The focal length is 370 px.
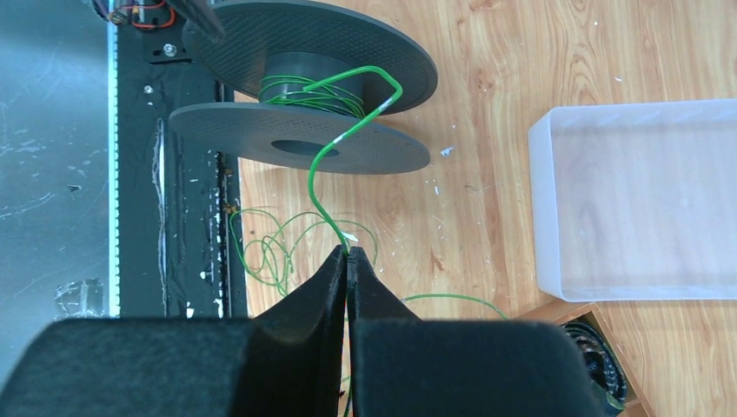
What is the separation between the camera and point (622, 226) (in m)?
0.371

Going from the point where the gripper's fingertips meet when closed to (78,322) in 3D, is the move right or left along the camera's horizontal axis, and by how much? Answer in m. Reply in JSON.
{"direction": "left", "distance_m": 0.020}

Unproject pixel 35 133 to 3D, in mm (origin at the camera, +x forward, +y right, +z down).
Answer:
(434, -387, -86)

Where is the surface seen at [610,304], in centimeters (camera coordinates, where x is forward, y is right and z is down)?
(36.7, 24.3, 9.7)

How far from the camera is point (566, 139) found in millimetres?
382

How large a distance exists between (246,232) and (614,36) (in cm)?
44.1

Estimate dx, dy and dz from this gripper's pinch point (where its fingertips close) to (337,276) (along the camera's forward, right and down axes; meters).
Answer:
(-0.040, -0.002, 0.001)

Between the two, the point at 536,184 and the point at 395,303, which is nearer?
the point at 395,303

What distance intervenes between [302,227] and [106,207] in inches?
8.97

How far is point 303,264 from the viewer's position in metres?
0.397

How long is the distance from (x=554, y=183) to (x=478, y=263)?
0.108 m

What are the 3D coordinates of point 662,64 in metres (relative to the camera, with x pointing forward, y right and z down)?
(0.381, 0.306, -0.146)

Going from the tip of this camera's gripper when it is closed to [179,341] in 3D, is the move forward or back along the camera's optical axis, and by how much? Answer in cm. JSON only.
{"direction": "back", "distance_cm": 11.6}

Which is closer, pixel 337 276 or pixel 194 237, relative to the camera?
pixel 337 276

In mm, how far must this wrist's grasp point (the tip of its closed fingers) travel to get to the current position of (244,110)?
121

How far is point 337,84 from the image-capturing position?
0.894 feet

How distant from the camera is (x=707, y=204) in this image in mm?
365

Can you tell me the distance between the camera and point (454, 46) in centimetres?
40.2

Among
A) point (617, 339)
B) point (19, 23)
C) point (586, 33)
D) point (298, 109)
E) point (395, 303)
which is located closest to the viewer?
point (395, 303)

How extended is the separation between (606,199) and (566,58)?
0.501 ft

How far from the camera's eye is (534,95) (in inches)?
15.36

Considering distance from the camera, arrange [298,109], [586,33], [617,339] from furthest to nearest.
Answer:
1. [586,33]
2. [617,339]
3. [298,109]

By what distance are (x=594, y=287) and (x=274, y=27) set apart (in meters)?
0.369

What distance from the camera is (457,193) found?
15.32 inches

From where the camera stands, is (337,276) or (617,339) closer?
(337,276)

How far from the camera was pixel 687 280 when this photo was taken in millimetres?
361

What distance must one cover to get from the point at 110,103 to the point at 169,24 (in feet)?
0.375
